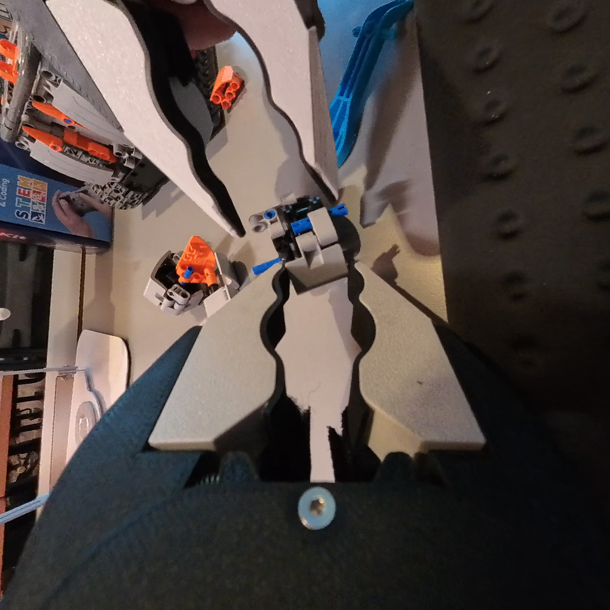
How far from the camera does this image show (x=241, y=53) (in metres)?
0.244

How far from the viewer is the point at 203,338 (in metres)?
0.090

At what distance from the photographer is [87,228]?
0.381 meters

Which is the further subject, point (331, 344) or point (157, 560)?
point (331, 344)

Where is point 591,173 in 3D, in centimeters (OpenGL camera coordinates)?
(8.8, 4.0, -8.8)

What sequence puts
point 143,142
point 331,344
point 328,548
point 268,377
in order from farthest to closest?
point 331,344 → point 143,142 → point 268,377 → point 328,548

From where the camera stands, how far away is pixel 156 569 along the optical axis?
0.149ft

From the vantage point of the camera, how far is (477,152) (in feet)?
0.362

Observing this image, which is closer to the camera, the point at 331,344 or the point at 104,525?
the point at 104,525

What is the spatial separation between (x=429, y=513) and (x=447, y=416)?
0.023 meters

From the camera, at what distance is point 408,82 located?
151 millimetres

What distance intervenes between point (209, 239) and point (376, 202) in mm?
154

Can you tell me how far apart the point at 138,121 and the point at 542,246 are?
15.7 centimetres

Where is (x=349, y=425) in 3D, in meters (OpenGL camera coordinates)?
(0.024, -0.063, -0.162)

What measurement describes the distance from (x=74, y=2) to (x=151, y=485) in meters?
0.148

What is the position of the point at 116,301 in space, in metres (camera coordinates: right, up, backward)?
(-0.223, 0.004, -0.378)

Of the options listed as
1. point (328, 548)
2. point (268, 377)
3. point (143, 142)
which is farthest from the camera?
point (143, 142)

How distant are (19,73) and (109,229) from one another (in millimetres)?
223

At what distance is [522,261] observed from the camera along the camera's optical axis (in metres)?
0.100

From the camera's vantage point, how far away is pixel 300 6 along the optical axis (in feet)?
0.319

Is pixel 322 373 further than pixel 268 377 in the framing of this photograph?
Yes

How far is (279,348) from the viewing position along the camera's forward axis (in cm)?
20.1

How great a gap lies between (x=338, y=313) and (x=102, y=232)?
361 millimetres
